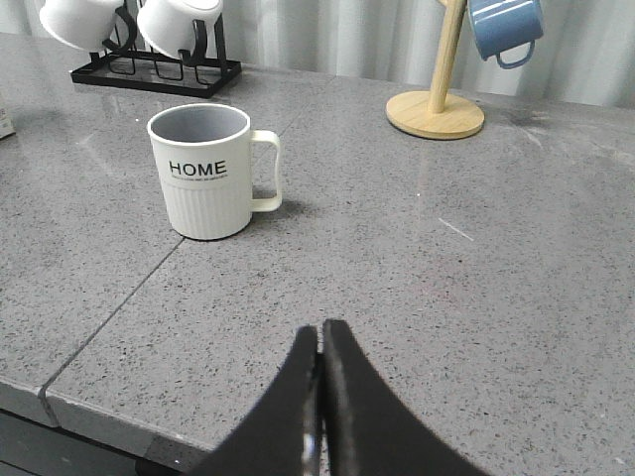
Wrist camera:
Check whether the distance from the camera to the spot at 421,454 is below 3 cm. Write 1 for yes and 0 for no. 0
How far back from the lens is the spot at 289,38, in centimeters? 80.2 cm
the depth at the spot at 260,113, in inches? 25.8 in
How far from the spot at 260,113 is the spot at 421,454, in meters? 0.624 m
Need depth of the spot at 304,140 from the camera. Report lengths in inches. 23.4 in
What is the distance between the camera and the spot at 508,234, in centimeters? 44.8 cm
